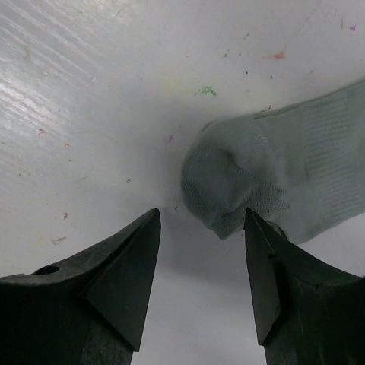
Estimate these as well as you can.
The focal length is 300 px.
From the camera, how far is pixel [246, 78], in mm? 143
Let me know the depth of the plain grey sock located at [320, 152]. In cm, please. 15.8
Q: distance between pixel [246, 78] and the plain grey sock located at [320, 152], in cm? 5.9
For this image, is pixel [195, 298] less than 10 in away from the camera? yep
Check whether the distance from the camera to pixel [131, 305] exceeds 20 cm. nope
